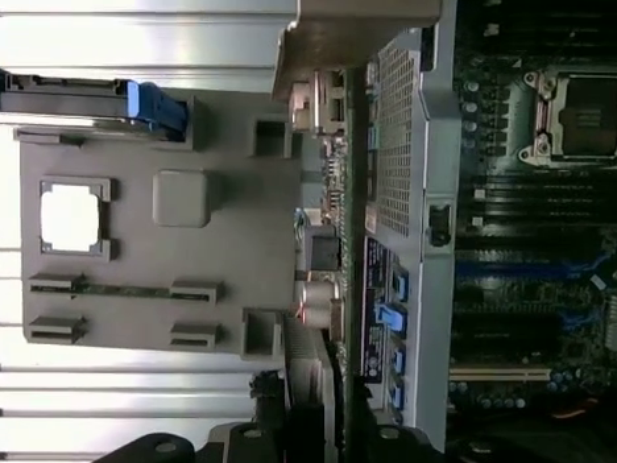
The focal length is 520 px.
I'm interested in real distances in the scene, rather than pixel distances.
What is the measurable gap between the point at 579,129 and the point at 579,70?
43mm

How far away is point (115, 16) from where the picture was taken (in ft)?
1.280

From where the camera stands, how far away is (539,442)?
38.8cm

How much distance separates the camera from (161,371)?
424mm

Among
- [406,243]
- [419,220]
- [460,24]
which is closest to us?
[419,220]

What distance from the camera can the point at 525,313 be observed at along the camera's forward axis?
41.6 cm

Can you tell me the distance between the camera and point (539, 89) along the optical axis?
1.289 ft

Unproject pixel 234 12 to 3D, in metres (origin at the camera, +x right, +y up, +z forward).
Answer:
(-0.057, 0.166, 0.393)

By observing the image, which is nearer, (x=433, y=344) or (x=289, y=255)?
(x=433, y=344)

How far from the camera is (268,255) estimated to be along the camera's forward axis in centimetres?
41.4

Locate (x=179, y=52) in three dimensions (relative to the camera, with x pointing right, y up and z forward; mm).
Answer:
(-99, 137, 395)

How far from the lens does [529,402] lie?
42.3 cm

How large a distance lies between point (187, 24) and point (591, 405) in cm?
41.1

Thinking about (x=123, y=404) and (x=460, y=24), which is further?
(x=123, y=404)

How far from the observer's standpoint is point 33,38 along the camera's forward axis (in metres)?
0.389

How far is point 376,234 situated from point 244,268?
0.369 feet

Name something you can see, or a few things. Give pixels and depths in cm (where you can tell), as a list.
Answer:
- holder tray [218,240]: 41.0 cm
- open computer case [427,186]: 24.9 cm
- gpu [324,253]

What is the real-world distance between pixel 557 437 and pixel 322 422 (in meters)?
0.346
